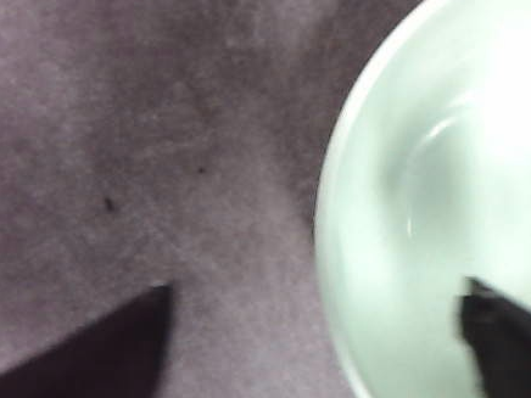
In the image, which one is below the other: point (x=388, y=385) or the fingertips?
Point (x=388, y=385).
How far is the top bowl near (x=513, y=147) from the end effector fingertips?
8.9 cm.
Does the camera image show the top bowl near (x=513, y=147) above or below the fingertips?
Above.
